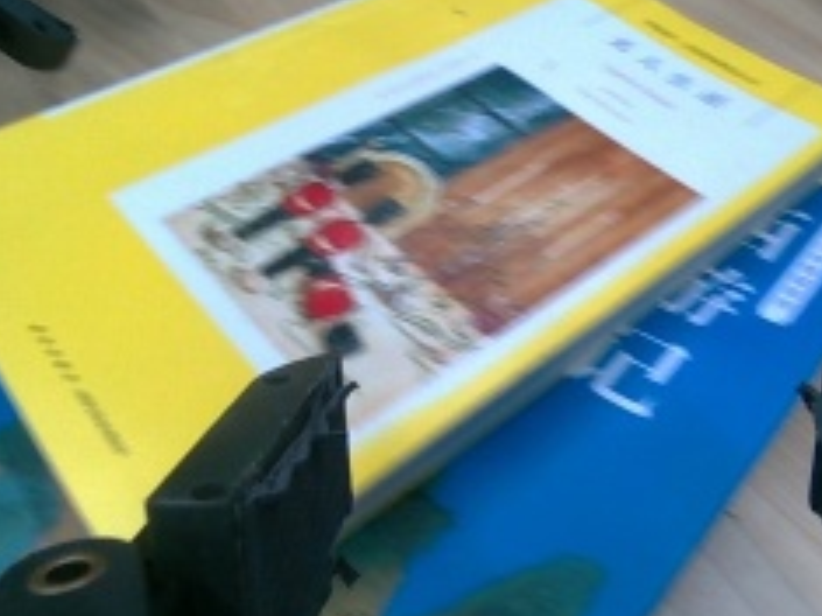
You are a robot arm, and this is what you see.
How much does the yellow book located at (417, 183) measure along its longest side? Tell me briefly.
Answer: Estimated 0.222 metres.
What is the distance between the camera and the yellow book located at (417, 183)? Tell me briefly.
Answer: That's 0.194 metres.
